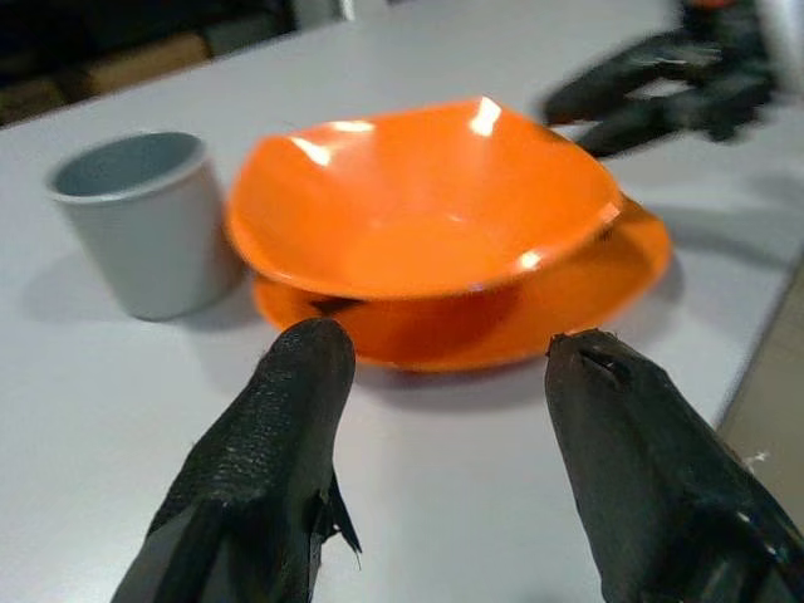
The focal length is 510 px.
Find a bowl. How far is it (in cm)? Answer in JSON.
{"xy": [421, 202], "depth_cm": 32.7}
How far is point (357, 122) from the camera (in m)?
0.326
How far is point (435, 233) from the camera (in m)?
0.313
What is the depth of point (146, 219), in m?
0.246
